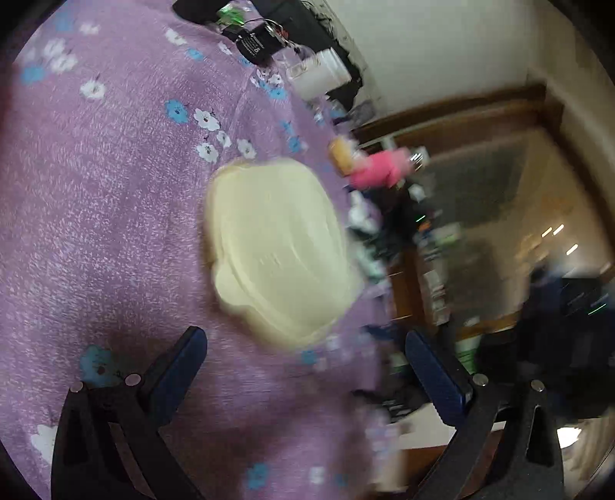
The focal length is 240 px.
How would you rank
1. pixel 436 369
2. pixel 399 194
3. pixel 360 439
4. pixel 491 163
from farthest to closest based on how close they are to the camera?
pixel 491 163 > pixel 399 194 > pixel 360 439 > pixel 436 369

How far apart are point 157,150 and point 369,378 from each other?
382 mm

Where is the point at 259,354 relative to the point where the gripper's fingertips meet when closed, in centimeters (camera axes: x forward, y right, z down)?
(2.2, -3.3, 3.2)

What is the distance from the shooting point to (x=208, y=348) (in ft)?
0.390

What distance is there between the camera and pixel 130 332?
82 mm

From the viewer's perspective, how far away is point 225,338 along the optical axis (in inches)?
5.19

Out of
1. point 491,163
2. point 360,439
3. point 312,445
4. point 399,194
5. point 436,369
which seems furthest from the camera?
point 491,163

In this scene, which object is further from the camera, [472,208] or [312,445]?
[472,208]

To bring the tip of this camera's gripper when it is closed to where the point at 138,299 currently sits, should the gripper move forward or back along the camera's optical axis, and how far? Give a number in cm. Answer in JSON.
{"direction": "back", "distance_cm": 4.0}

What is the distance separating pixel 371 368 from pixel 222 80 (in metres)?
0.441

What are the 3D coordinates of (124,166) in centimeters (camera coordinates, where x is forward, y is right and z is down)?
(9.2, -9.8, -5.0)

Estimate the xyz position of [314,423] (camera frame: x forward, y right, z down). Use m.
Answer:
(0.181, 0.007, 0.152)

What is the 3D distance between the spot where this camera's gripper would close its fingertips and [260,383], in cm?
6.1

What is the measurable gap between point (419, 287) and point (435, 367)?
103.3cm

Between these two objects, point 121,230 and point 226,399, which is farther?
point 226,399

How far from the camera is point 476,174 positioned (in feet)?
4.051

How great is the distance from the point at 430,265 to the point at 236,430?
46.63 inches

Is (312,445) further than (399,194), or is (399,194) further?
(399,194)

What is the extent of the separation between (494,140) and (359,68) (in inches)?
42.92

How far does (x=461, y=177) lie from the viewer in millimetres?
1278

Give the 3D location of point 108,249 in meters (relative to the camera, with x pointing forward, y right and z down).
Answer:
(0.081, -0.092, -0.004)

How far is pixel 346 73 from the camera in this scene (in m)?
0.336

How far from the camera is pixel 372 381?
340mm

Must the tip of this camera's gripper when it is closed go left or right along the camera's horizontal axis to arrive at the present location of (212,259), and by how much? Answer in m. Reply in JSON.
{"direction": "left", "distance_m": 0.059}

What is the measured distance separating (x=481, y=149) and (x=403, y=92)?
2.396 feet

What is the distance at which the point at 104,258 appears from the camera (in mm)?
78

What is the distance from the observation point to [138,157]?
0.330ft
